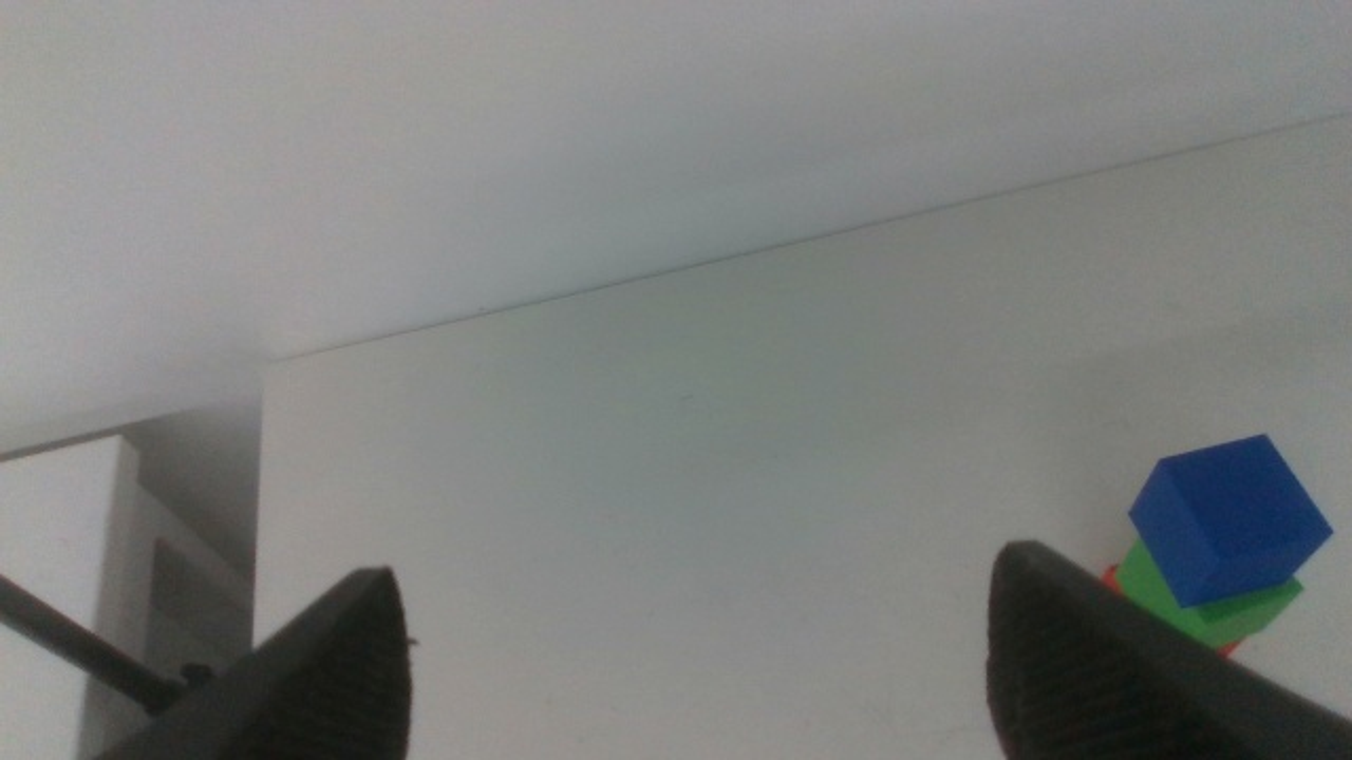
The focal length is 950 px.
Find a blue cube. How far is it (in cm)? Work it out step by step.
Location: (1232, 526)
Endpoints: (1191, 452), (1265, 585)
Apparent span = sqrt((1265 - 1191)**2 + (585 - 452)**2) = 152 px
Actual span ~ 6.4 cm
Depth = focal length * actual span / apparent span = 950 * 6.4 / 152 = 40.0 cm
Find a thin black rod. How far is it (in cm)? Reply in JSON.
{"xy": [53, 632], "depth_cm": 50.3}
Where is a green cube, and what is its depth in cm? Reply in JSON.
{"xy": [1232, 619], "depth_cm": 41.6}
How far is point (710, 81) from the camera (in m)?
0.595
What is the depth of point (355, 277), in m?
0.658
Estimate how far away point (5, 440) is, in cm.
70.9
